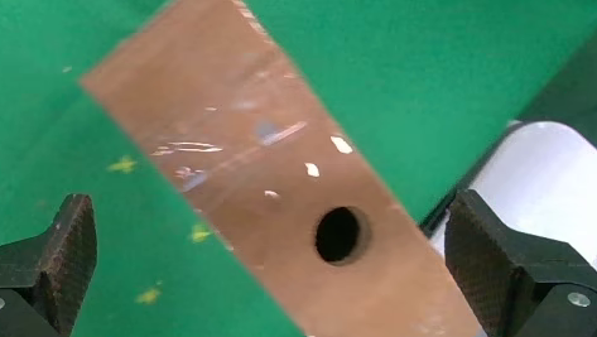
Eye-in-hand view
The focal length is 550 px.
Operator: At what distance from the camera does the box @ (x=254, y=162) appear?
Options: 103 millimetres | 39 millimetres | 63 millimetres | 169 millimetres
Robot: 169 millimetres
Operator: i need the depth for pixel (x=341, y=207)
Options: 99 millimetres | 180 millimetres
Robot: 180 millimetres
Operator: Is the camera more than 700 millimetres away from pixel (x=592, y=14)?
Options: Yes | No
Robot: No
